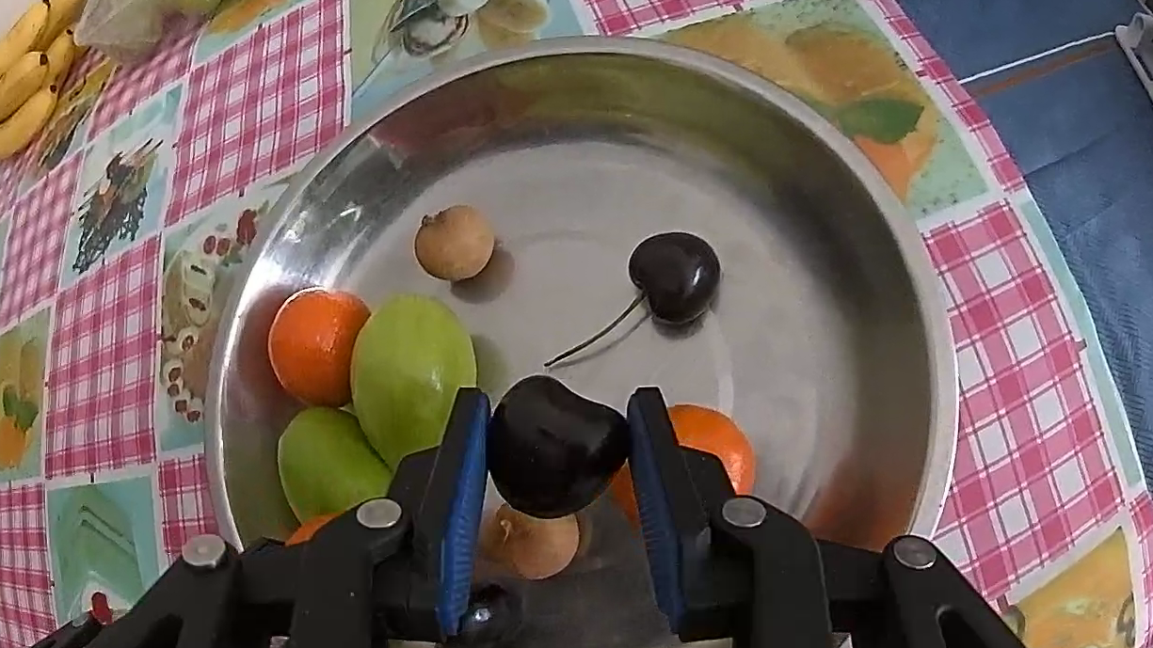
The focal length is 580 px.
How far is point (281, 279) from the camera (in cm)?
19.9
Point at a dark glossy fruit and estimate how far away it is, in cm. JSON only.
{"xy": [677, 270], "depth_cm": 16.6}
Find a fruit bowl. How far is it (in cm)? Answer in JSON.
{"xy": [588, 148], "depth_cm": 20.8}
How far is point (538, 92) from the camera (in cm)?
20.4
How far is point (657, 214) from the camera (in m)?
0.20
